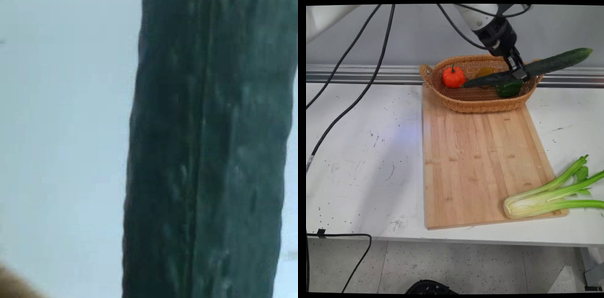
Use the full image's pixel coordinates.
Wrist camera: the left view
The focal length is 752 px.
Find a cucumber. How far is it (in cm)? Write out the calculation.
Location: (215, 206)
Opposite edges: (124, 201), (281, 217)
Size in pixels = √((281 − 124)² + (217 − 201)²) = 158 px
True size ≈ 2.9 cm
Distance = focal length × true size / size in pixels = 752 × 2.9 / 158 = 13.8 cm
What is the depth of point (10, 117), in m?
0.500
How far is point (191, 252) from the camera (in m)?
0.138
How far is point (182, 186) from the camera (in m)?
0.136
